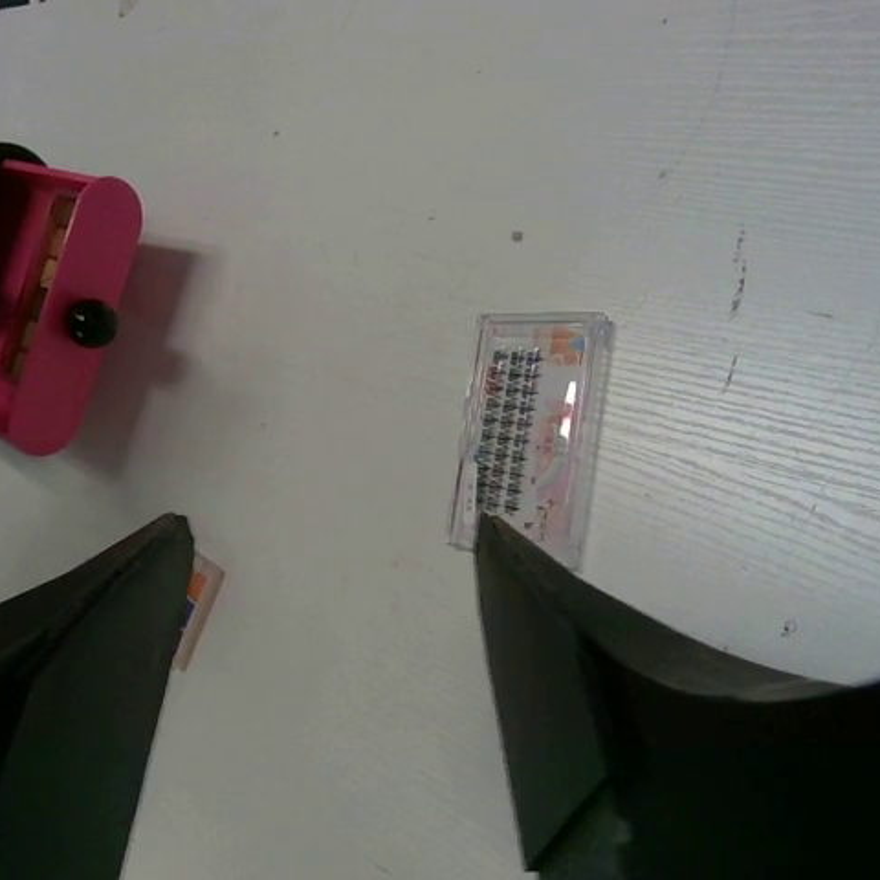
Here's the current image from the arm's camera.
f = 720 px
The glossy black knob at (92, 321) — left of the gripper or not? yes
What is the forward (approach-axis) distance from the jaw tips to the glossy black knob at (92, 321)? 25.0 centimetres
